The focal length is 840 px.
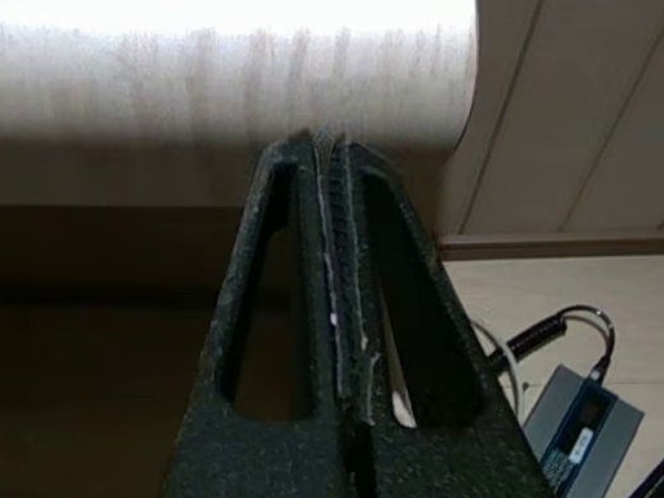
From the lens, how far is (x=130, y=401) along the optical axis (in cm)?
99.6

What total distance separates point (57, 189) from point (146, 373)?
2.566ft

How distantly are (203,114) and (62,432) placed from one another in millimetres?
831

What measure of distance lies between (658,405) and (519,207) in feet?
0.955

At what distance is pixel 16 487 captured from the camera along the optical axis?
3.091ft

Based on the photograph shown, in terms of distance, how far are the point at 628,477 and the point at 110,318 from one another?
0.648 m

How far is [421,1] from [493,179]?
31.20 inches

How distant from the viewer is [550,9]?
0.778 meters

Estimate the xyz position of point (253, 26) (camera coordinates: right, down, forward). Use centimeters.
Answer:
(-2.3, -6.2, 23.0)

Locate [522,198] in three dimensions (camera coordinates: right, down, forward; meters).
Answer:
(0.229, -0.063, 1.058)

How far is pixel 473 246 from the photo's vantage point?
45.31 inches

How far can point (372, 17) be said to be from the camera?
235mm

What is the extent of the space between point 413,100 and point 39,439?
0.868 m

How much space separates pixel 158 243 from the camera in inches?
38.97

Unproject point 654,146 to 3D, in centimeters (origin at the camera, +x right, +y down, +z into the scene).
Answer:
(35.9, -11.7, 98.1)

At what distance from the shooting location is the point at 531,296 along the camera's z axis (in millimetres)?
1141

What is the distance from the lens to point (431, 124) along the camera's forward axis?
0.758 ft

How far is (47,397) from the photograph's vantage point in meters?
0.993
